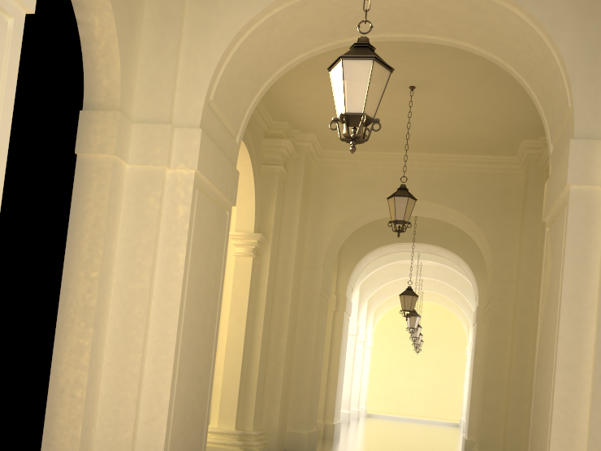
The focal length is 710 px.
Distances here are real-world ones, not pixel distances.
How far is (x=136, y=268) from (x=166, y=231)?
0.49 meters

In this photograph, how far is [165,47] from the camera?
7609 mm

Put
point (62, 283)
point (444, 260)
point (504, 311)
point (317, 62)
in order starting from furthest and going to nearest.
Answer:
point (444, 260)
point (504, 311)
point (317, 62)
point (62, 283)

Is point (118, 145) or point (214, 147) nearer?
point (118, 145)

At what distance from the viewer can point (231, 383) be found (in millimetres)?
13229

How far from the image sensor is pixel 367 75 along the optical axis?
5400 millimetres

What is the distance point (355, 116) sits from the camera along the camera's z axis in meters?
5.44

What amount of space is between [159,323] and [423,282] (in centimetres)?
2636

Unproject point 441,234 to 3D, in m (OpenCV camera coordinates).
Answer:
(3.87, 0.27, 19.83)

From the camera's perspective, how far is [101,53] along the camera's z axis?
7223 millimetres

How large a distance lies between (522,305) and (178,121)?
8.69m

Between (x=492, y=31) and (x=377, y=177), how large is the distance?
7.99 metres

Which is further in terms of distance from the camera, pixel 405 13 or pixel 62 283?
pixel 405 13

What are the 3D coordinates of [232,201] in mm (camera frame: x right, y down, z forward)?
(-810, -271, 8591)

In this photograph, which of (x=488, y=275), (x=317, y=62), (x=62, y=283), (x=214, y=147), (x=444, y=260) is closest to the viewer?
(x=62, y=283)

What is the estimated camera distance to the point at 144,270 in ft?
23.3

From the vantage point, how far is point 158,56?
760cm

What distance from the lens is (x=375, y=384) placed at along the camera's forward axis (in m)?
40.7

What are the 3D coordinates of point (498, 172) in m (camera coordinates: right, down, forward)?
(4.15, -1.08, 15.39)

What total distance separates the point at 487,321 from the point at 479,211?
2333mm

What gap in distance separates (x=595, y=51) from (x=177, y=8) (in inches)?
161

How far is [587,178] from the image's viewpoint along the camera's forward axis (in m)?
6.61

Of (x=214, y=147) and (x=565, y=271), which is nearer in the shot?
(x=565, y=271)
